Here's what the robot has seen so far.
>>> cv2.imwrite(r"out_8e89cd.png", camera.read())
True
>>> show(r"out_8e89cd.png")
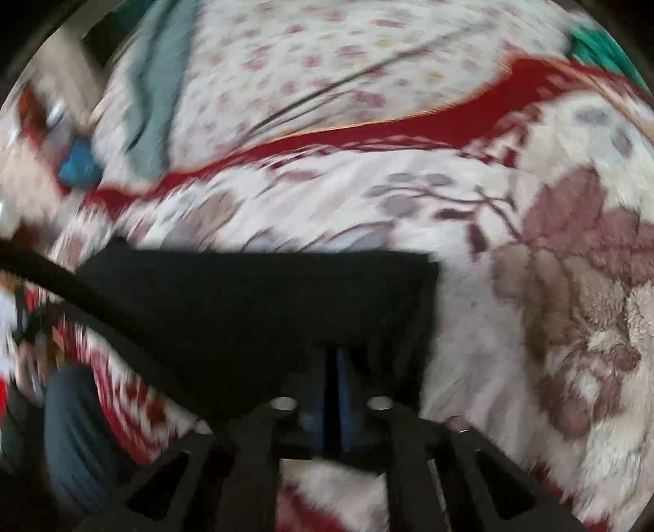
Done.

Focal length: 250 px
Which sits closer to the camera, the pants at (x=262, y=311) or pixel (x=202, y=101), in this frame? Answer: pants at (x=262, y=311)
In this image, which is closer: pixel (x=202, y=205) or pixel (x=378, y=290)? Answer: pixel (x=378, y=290)
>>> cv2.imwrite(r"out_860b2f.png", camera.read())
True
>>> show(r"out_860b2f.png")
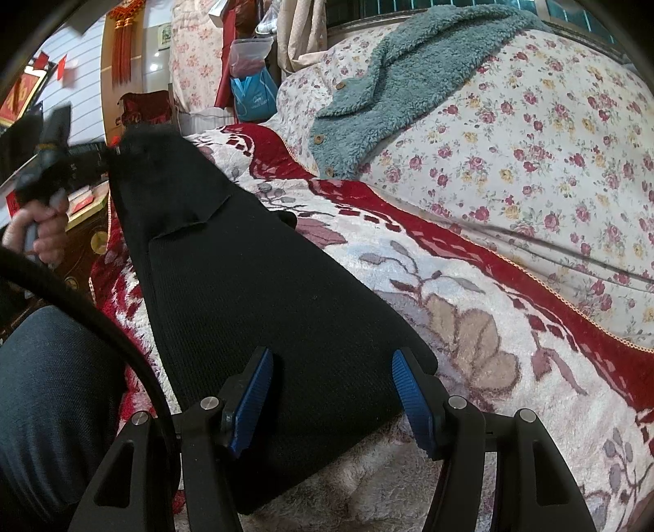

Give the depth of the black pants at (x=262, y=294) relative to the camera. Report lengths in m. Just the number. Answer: 0.147
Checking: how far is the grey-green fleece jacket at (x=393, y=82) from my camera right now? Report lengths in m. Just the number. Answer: 0.411
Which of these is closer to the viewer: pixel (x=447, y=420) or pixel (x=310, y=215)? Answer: pixel (x=447, y=420)
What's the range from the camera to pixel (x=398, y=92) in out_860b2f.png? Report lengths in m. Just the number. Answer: 0.407
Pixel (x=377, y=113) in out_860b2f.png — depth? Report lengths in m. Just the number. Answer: 0.430
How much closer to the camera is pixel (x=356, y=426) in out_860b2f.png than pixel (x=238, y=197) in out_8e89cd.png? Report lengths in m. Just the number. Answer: 0.147
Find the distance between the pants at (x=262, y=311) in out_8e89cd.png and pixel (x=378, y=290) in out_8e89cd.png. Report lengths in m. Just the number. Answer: 0.070
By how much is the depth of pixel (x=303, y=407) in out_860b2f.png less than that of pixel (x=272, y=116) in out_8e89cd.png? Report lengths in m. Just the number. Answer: 0.252
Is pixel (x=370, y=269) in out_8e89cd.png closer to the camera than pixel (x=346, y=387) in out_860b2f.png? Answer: No.
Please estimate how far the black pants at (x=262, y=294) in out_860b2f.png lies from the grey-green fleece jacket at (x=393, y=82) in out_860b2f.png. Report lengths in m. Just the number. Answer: 0.569
